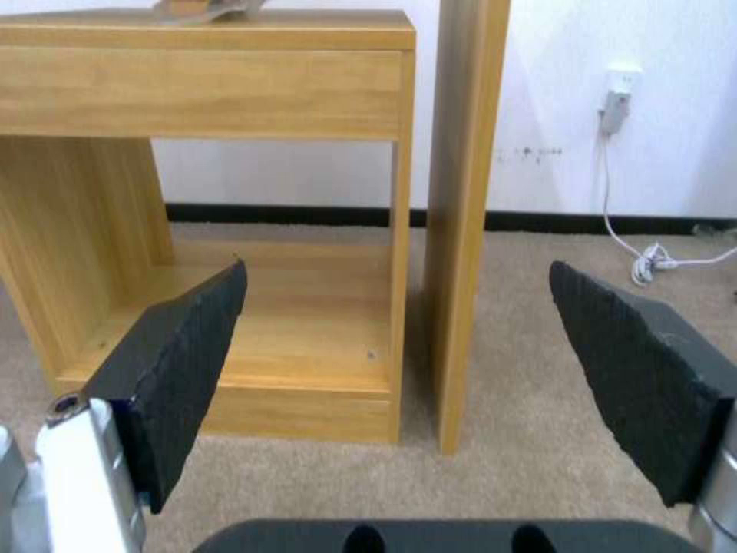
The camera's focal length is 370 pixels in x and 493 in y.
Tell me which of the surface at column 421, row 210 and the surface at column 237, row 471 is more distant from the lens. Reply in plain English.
The surface at column 421, row 210, it's more distant.
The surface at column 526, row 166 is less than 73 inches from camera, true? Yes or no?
yes
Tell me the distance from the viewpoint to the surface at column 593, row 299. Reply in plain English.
Somewhere near 4.0 inches.
